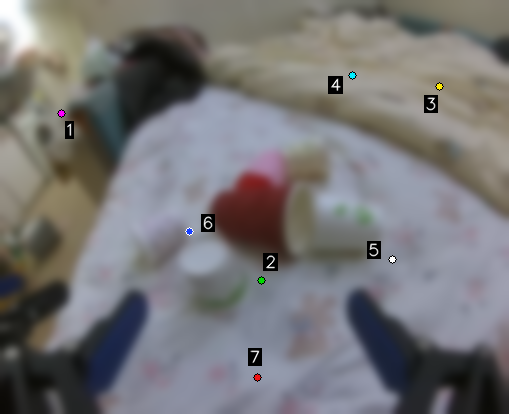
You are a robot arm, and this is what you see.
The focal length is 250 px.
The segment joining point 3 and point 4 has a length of 242 millimeters.
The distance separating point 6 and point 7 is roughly 239 millimeters.
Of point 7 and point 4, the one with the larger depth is point 4.
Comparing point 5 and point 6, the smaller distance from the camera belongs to point 5.
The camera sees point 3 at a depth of 451 millimeters.
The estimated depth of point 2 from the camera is 292 millimeters.
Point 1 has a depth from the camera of 743 millimeters.
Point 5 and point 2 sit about 166 millimeters from each other.
